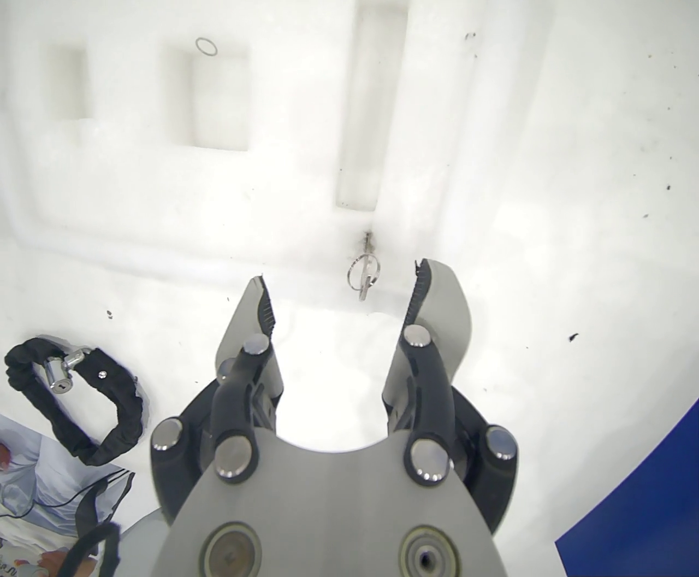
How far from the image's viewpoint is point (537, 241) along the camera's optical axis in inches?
6.53

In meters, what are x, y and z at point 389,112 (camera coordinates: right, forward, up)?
(0.022, 0.121, 0.078)

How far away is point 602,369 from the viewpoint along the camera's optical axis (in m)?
0.193

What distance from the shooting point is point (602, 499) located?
9.91 inches

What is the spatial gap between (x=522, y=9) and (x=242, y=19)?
0.408ft

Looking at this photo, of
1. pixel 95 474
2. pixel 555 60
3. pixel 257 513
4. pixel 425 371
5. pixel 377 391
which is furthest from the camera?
pixel 95 474

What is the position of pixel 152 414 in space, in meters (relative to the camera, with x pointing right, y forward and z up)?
(-0.224, 0.294, -0.161)

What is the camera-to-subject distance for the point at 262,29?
0.378ft

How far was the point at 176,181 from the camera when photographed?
148 millimetres

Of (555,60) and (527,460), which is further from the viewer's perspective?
(527,460)

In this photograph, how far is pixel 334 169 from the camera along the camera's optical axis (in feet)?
0.444

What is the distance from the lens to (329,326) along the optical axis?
213 mm

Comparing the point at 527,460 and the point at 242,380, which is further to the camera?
the point at 527,460

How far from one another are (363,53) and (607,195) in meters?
0.166

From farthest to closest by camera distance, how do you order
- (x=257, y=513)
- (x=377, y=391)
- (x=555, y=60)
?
(x=377, y=391) > (x=555, y=60) > (x=257, y=513)

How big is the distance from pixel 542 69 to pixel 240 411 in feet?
0.693

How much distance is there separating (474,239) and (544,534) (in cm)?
39.5

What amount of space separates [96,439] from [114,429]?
3.49 inches

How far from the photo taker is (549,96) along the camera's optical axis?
135 millimetres

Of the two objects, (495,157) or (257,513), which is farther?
(495,157)

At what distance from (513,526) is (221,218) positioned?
0.452 meters

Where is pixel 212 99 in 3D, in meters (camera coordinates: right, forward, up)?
(-0.068, 0.130, 0.092)

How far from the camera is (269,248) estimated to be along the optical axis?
158 mm
